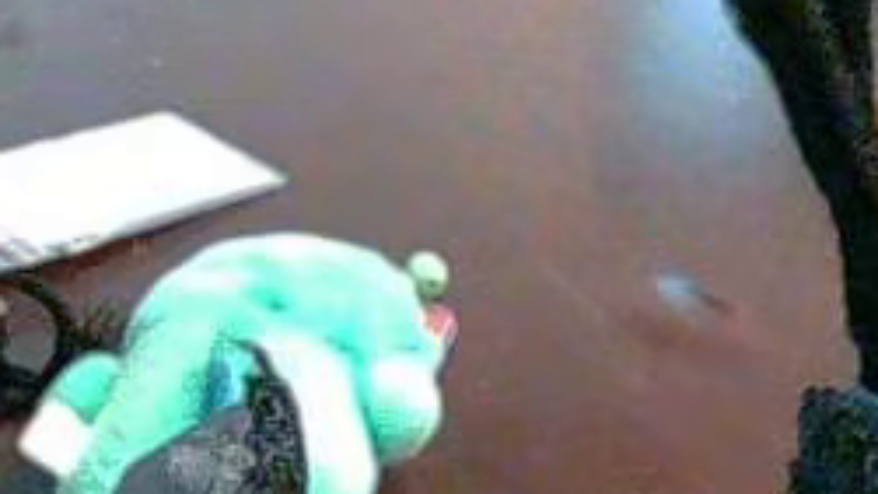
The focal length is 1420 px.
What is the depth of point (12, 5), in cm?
53.5
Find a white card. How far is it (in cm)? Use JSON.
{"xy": [57, 197], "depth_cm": 40.7}
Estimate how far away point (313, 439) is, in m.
0.279
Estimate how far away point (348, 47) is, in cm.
52.0
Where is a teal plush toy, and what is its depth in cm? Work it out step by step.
Location: (351, 327)
Edge pixels: (63, 373), (440, 407)
Size in pixels = √((440 − 63)² + (407 − 373)²) = 379 px
Real size ≈ 8.5 cm
Depth = focal length × real size / size in pixels = 1420 × 8.5 / 379 = 31.8 cm
